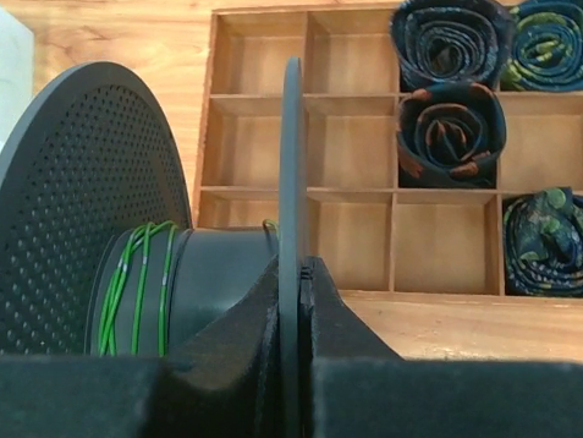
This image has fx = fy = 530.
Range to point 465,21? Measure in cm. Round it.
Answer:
roughly 44 cm
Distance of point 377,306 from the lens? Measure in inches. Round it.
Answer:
roughly 18 in
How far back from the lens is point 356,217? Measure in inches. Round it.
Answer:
roughly 19 in
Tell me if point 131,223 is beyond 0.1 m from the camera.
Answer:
yes
